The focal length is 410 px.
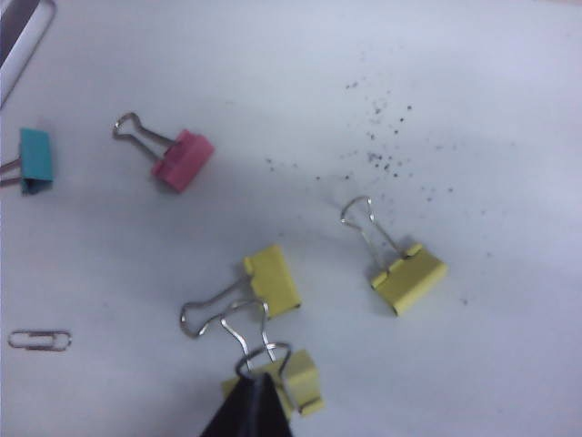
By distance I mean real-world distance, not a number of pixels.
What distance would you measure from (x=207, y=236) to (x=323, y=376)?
0.075 metres

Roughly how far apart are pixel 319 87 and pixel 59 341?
158 millimetres

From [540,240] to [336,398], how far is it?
0.333 ft

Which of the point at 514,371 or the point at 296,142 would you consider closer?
the point at 514,371

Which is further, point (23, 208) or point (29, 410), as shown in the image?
point (23, 208)

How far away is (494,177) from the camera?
6.89 inches

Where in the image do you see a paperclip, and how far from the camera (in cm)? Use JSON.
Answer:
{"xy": [38, 339], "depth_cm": 17.3}

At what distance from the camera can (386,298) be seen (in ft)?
0.516

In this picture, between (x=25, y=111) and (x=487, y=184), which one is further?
(x=25, y=111)

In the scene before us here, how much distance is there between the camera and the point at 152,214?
0.184m

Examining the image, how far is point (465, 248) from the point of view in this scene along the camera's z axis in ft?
0.550

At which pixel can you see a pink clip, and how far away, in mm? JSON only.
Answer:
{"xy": [185, 160], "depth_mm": 181}

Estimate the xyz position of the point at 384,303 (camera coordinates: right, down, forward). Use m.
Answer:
(0.034, 0.033, 0.164)

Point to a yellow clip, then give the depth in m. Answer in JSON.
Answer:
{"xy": [304, 379], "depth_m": 0.112}

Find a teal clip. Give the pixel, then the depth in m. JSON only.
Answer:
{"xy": [36, 160], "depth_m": 0.188}

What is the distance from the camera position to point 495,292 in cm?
16.2

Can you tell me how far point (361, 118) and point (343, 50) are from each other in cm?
3.8

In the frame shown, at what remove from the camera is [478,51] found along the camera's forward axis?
0.193 m

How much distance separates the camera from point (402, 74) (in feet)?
0.633

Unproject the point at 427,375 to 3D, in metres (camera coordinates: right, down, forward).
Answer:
(0.048, 0.058, 0.155)

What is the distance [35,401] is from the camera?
16.6 cm
